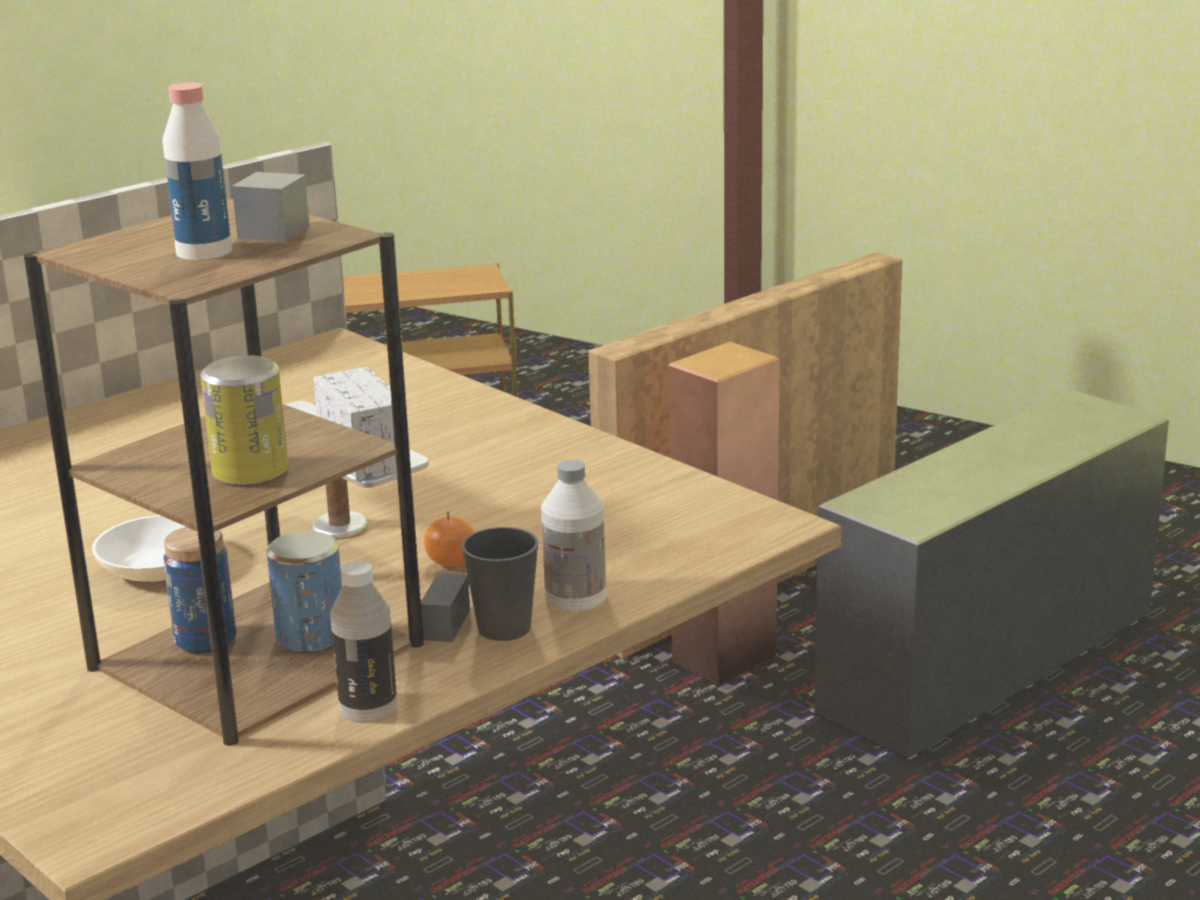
(1) Between the bottle at (573,541) and the jar at (192,590), what's the distance?
Solution: About 0.40 metres.
(2) Guess how far the bottle at (573,541) is from the lens.
Solution: About 2.04 metres.
(3) distance from camera to the block at (270,206)?
Solution: About 1.81 metres.
(4) What distance is the surface at (873,490) from the camera at?
Solution: About 3.38 metres.
(5) How far does the jar at (192,590) lie from the point of view of this shot?
Solution: About 1.96 metres.
